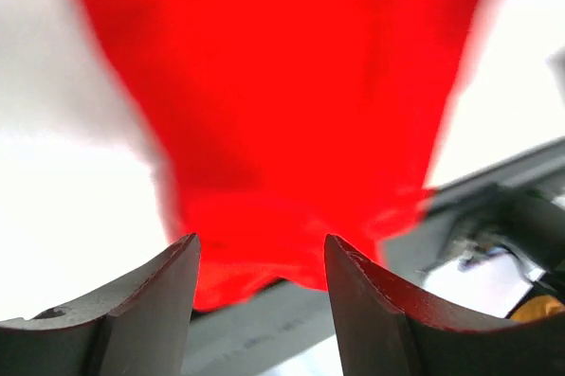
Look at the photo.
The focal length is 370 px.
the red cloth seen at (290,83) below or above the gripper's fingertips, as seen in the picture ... above
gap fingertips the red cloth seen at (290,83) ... 7.9cm
